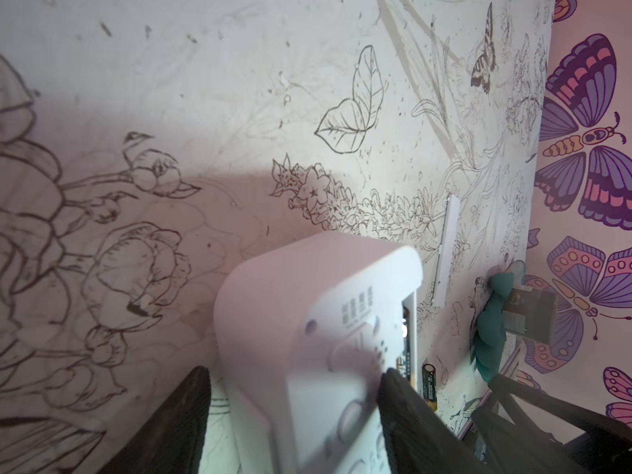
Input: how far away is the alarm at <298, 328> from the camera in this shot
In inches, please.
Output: 2.6 inches from the camera.
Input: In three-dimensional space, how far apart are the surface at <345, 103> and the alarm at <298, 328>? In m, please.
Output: It comes to 0.115 meters.
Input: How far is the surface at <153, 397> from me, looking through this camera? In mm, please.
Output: The camera is 86 millimeters from the surface at <153, 397>.
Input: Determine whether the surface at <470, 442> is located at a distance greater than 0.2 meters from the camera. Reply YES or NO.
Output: YES.
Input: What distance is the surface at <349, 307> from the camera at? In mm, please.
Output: Maybe 80 millimeters.
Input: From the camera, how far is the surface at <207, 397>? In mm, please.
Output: It's roughly 76 millimeters from the lens.
